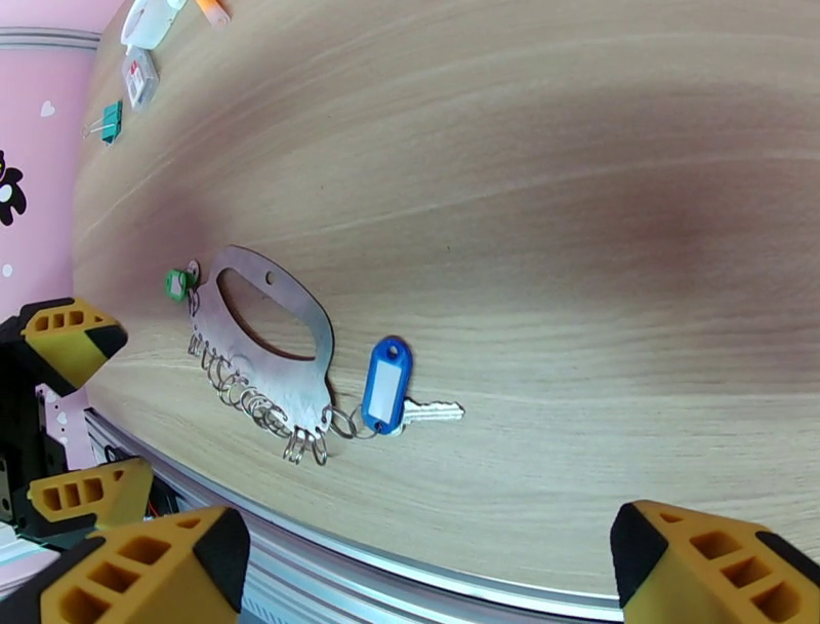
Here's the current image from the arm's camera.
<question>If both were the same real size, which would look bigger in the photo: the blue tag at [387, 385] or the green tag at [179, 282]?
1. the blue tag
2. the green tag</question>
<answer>1</answer>
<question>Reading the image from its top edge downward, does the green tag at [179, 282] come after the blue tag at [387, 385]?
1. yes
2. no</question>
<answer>2</answer>
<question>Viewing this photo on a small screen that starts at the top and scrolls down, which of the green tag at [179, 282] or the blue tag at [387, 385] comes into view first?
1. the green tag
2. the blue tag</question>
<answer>1</answer>
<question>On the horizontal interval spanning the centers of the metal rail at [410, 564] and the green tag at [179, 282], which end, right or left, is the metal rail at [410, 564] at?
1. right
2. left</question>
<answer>1</answer>
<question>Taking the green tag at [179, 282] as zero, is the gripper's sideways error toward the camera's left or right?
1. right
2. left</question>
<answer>1</answer>
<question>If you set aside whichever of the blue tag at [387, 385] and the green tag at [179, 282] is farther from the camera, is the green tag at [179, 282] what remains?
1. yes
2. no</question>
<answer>2</answer>
